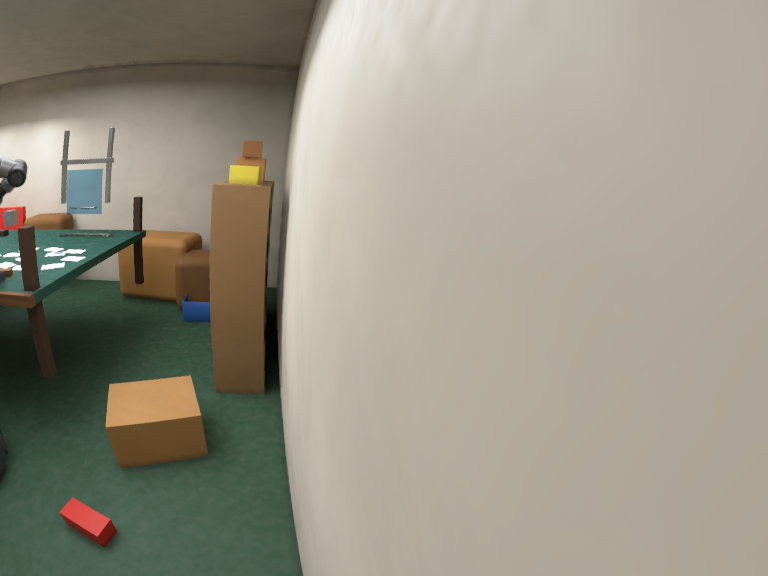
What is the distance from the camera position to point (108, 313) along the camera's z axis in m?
2.587

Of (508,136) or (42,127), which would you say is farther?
(42,127)

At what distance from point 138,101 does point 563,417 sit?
434.9cm

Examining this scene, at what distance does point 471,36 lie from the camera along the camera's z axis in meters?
0.121

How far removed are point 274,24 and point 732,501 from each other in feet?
9.956

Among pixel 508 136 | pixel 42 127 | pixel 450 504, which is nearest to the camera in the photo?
pixel 508 136

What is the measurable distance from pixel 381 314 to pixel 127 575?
1.420m

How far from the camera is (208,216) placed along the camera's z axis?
11.495ft

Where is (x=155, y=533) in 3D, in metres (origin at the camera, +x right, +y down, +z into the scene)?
(-0.871, 0.936, 0.954)

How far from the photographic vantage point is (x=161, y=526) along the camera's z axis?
0.995m

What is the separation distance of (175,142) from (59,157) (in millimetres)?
1535

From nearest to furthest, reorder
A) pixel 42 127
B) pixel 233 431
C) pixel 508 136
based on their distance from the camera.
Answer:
1. pixel 508 136
2. pixel 233 431
3. pixel 42 127

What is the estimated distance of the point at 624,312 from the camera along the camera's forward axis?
0.064m

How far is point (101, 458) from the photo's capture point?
1.194 metres

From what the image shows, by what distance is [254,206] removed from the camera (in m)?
1.697

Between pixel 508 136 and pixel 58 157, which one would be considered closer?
pixel 508 136

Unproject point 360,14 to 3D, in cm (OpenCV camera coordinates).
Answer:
(-2.8, -33.1, 34.9)

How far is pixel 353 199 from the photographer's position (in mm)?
312

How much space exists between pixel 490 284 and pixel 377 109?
19.7cm

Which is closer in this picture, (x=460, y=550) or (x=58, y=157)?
(x=460, y=550)

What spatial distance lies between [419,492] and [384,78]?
10.57 inches

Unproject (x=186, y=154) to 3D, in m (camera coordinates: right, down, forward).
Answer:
(-2.078, -1.405, 3.226)

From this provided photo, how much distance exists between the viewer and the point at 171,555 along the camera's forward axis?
0.890 m
